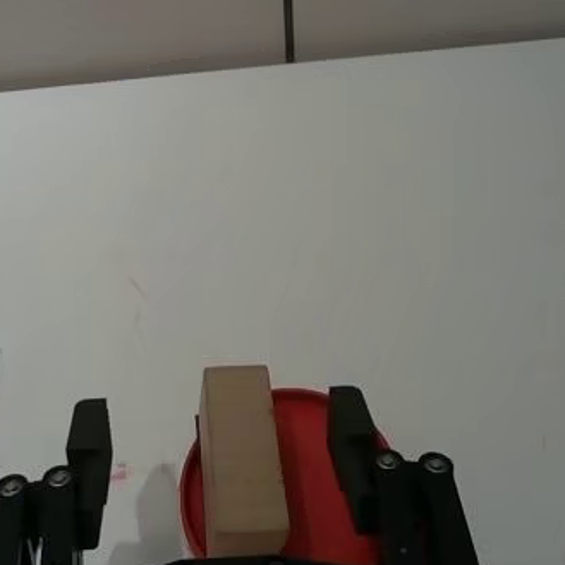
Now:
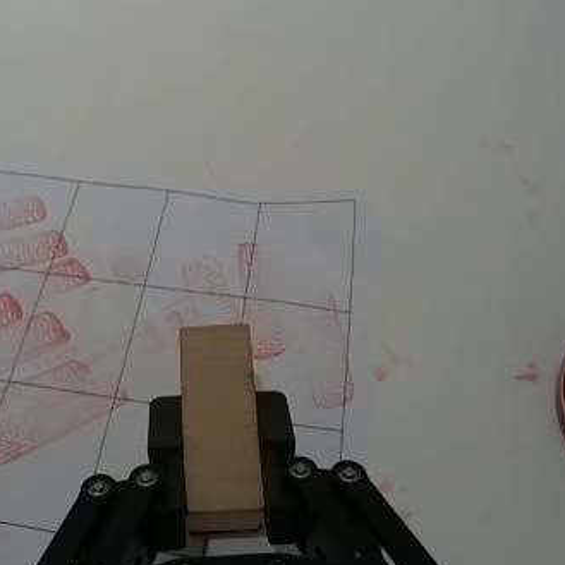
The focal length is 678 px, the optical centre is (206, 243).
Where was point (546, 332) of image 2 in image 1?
[139, 431]
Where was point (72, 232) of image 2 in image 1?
out of view
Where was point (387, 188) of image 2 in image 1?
[9, 325]
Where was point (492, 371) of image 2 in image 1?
hidden
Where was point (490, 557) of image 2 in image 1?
out of view
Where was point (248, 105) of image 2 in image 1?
out of view
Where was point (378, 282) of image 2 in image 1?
out of view
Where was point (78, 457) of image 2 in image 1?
out of view
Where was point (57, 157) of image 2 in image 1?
out of view
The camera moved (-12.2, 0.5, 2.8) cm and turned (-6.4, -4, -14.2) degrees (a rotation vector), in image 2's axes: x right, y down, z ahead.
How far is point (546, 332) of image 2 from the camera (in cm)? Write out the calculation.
In image 1: (139, 431)
Lens distortion: small
Without the rotation = (139, 431) rotated by (6.4, 4, 14.2) degrees = (154, 336)
Disparity in x = 154 − 546 = -392 px
Pixels from centre = 154 − 206 = -52 px
Depth = (focal length × move right − pixels from centre × move ahead) / disparity = (678 × (-12.2) − (-52) × 2.8) / (-392) = (-8271.6 − (-145.6)) / (-392) = -8126 / (-392) = 20.7 cm
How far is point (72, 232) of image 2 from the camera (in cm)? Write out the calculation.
In image 1: out of view, so can't triangulate
Estimated depth ≈ 22.7 cm
